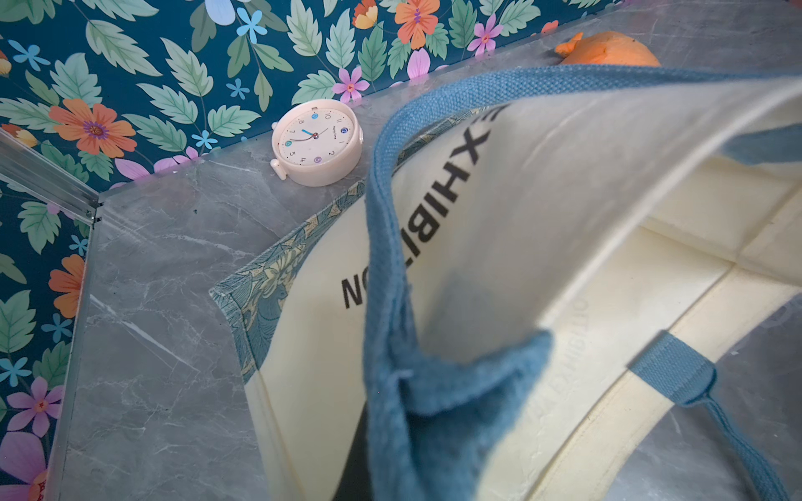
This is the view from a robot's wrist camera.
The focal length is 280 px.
Interpolating halfway from the orange plush toy toward the clock, is the new point to the right or left of where you started?

Left.

If the clock drifted to the right in the image and the orange plush toy didn't move, would the two get closer horizontally?

Yes.

